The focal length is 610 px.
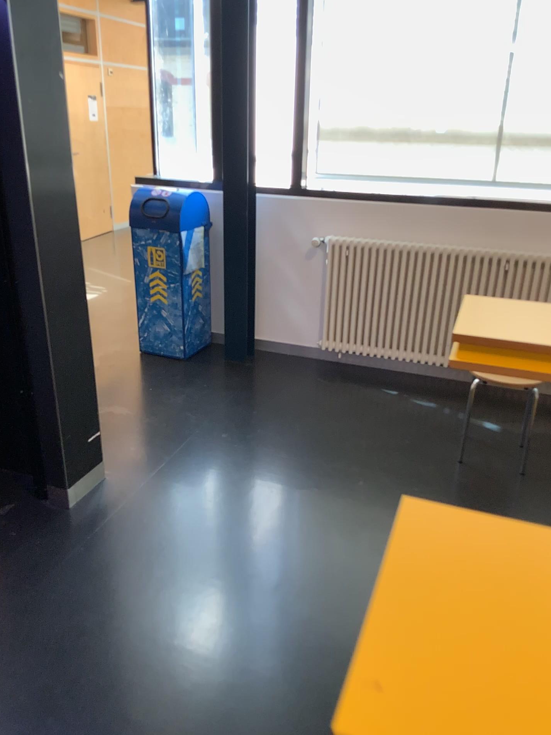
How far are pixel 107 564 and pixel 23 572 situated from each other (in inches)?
11.5

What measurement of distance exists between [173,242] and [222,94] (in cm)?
93

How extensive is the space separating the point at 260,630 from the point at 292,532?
52 cm

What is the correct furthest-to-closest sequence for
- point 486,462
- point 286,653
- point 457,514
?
point 486,462, point 286,653, point 457,514

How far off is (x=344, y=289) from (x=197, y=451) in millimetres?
1505

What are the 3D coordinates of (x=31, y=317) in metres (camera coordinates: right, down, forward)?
(-0.91, -0.18, 2.27)

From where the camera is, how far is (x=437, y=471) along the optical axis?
290 cm

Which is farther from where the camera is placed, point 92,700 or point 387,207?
point 387,207

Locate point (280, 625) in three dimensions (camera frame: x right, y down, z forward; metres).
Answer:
(0.02, 0.84, 2.01)

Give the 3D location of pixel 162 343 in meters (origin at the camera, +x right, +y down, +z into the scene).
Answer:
(-0.75, -0.16, 4.06)

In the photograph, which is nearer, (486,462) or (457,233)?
(486,462)

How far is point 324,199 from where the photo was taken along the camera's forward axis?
12.5ft

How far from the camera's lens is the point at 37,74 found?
201cm

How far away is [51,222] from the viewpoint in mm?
2192

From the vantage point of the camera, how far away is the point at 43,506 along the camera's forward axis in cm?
255

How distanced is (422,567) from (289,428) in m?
2.33

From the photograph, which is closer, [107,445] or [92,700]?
[92,700]

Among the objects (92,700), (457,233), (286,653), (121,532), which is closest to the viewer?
(92,700)

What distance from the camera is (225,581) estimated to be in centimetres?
219

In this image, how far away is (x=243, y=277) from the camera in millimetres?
3840

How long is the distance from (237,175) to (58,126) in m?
1.61

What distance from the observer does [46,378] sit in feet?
7.69

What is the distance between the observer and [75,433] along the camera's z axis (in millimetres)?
2490
